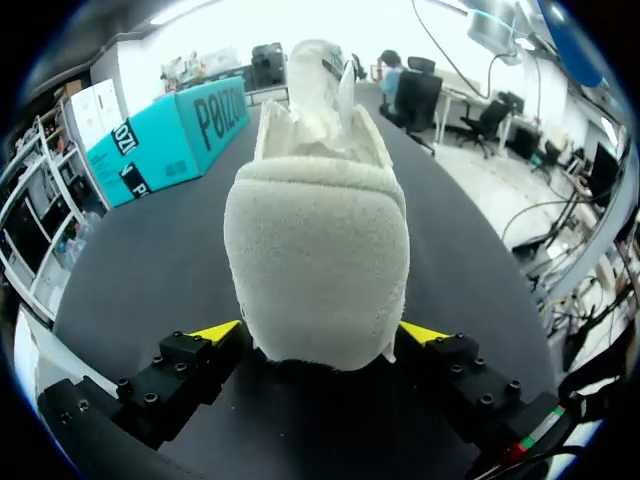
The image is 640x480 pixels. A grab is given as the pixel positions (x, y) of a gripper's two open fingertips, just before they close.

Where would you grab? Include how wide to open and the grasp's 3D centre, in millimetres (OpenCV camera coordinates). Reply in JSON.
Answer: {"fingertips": [[222, 250], [421, 250]], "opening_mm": 76, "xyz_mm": [-1, 2, 74]}

